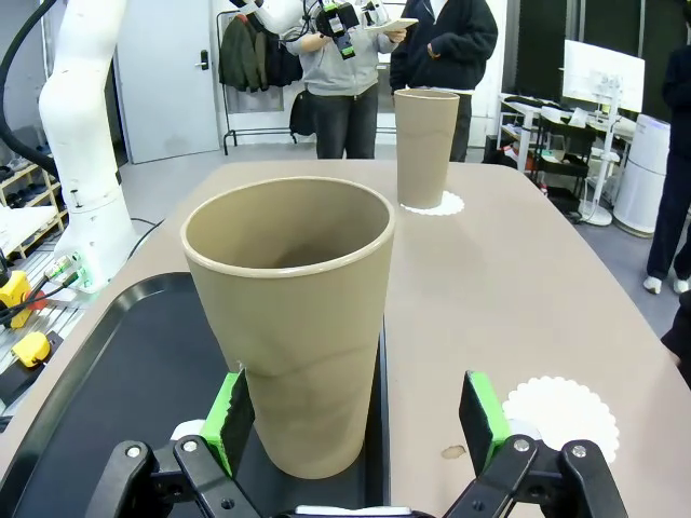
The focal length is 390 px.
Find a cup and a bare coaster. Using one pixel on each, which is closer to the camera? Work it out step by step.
Cup: at (289, 325), depth ≈ 13.1 cm
Bare coaster: at (561, 414), depth ≈ 24.6 cm
Comparison: 13.1 < 24.6
Answer: cup
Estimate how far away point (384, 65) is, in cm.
355.7
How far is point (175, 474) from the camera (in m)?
0.086
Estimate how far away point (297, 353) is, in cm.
14.1
